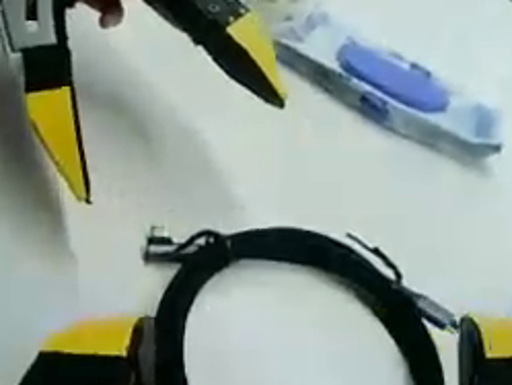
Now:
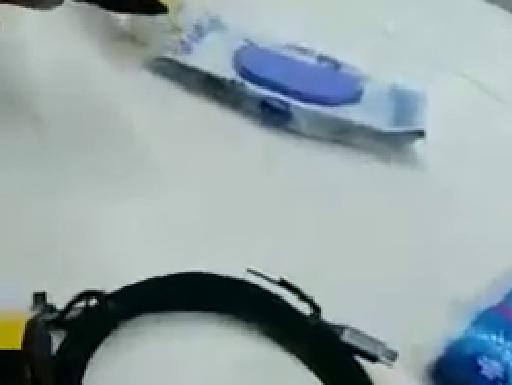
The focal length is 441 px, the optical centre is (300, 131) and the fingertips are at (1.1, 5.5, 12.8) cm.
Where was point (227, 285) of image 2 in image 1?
[326, 244]
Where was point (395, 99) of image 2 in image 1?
[478, 115]
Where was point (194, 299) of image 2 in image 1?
[295, 253]
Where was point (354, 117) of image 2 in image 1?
[443, 124]
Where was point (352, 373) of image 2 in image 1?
[420, 335]
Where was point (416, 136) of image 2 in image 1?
[493, 150]
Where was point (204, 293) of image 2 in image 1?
[305, 248]
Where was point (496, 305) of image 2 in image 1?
out of view
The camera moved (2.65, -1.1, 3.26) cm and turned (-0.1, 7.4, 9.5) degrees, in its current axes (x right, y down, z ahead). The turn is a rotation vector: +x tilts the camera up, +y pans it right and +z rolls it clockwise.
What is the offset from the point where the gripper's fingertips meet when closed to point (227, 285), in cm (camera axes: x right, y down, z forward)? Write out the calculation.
In image 1: (326, 244)
Lens distortion: too large to triangulate
Estimated depth ~ 17.5 cm
Right of the camera ~ -3.1 cm
Down from the camera ~ 6.5 cm
Offset = (right, down, depth) - fingertips = (-3.1, 6.5, 17.5) - (1.1, 5.5, 12.8) = (-4.2, 1.0, 4.7) cm
Would the fingertips close on that exact spot? no
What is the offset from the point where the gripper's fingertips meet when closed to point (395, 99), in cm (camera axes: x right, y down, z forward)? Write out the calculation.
In image 1: (478, 115)
Lens distortion: too large to triangulate
Estimated depth ~ 35.7 cm
Right of the camera ~ 7.9 cm
Down from the camera ~ -2.6 cm
Offset = (right, down, depth) - fingertips = (7.9, -2.6, 35.7) - (1.1, 5.5, 12.8) = (6.8, -8.1, 22.9) cm
Would the fingertips close on that exact spot? no
